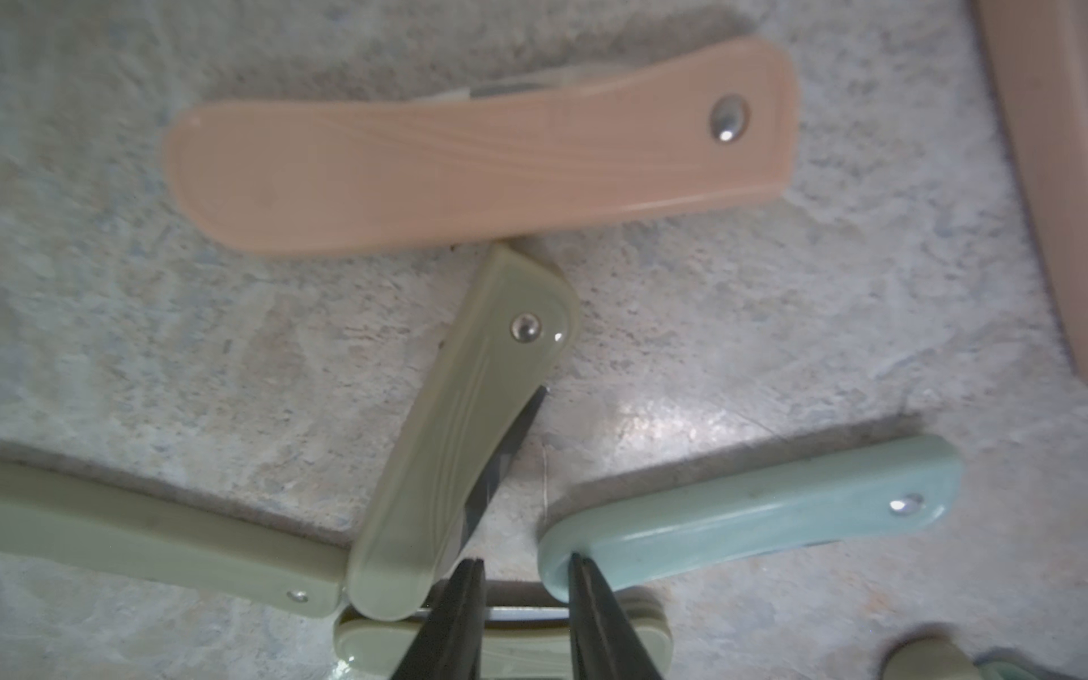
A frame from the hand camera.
The teal knife seen at x=754, y=517 measures 2 cm across.
